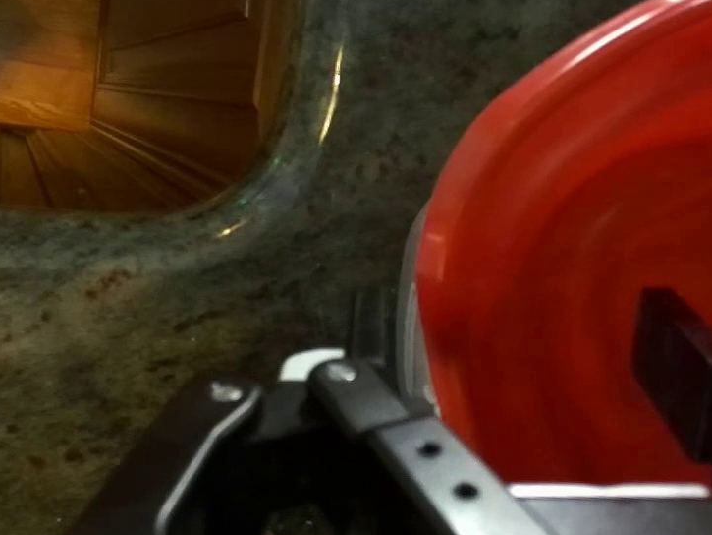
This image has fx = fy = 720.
In the real scene, the spot at 122,486 and the red lid @ 627,213 are separated by 0.14 m, point to point.
The Euclidean distance from the dark bench @ 37,371 to the spot at 120,286 measures 0.03 m.
When the red lid @ 627,213 and the dark bench @ 37,371 are compared by distance to the camera, the closer is the red lid.
In camera coordinates, the spot at 161,431 has a depth of 0.11 m.
